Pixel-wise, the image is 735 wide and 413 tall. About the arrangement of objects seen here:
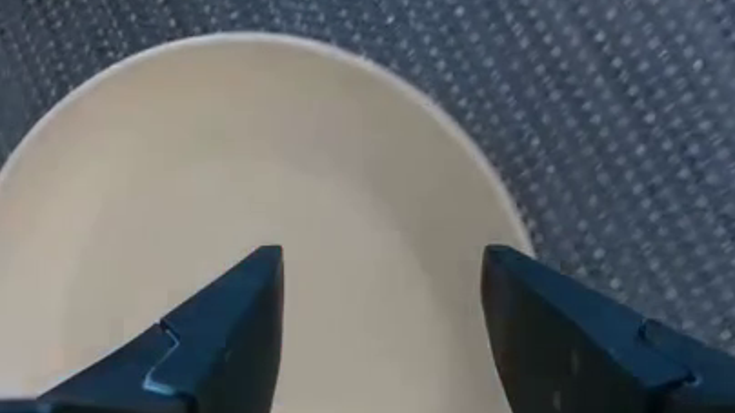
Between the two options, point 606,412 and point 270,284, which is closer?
point 606,412

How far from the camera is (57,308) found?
211 mm

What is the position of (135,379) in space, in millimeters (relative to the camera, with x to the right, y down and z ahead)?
(-24, 18, 61)

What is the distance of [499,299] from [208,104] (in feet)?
0.448

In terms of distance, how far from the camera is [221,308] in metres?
0.079

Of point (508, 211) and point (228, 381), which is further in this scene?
point (508, 211)

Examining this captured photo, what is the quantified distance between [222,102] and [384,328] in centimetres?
9.4

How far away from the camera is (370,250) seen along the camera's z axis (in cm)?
19.9

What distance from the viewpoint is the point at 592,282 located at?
19.8 cm

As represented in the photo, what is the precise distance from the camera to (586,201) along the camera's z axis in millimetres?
198

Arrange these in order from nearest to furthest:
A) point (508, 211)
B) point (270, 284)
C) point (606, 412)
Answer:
point (606, 412), point (270, 284), point (508, 211)

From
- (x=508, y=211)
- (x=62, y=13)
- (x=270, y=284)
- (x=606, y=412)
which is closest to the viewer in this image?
(x=606, y=412)

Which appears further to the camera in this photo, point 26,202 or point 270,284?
point 26,202

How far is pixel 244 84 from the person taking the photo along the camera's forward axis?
19.6cm

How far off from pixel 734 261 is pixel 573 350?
0.482 feet

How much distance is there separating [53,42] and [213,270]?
11.4cm

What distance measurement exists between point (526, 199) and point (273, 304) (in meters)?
0.128

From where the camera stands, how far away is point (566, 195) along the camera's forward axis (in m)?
0.199

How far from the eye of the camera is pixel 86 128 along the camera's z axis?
0.200m

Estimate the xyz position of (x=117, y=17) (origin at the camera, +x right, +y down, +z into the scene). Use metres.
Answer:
(-0.098, -0.074, 0.223)

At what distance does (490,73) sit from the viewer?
8.02 inches

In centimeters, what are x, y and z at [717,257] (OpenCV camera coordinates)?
(11.0, 1.6, 19.3)

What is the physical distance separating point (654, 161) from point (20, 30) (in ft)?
0.793
